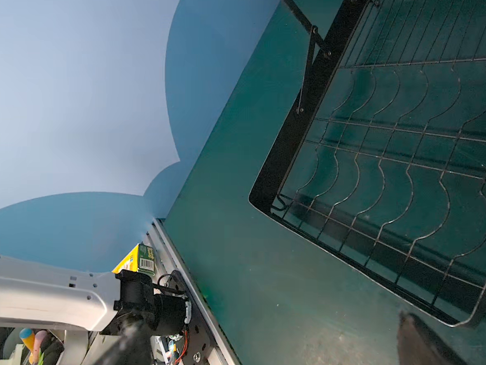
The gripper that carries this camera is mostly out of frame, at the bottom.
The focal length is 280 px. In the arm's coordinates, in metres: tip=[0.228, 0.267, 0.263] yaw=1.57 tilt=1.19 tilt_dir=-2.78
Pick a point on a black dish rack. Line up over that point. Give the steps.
Black dish rack: at (405, 162)
Spot straight below the gripper: (443, 354)
Offset right in the picture ≈ 0.023 m, ignoring height (the point only appears left of the landing spot because of the viewpoint)
Offset up in the picture ≈ 0.187 m
Picture right, in the arm's axes = (cos(yaw), sin(yaw)) = (cos(1.57), sin(1.57)) = (0.001, 1.000)
Picture up, in the arm's axes = (-sin(yaw), cos(yaw)) = (-1.000, 0.001)
Move = offset right · picture right + offset up · picture up = 0.023 · (0.001, 1.000) + 0.187 · (-1.000, 0.001) = (-0.187, 0.023) m
Target = tip + move = (0.228, 0.267) + (-0.187, 0.023) = (0.041, 0.290) m
Length of the move = √((-0.187)² + 0.023²) = 0.188 m
Lined up before moving (within 0.02 m)? 0.188 ≥ 0.02, so no
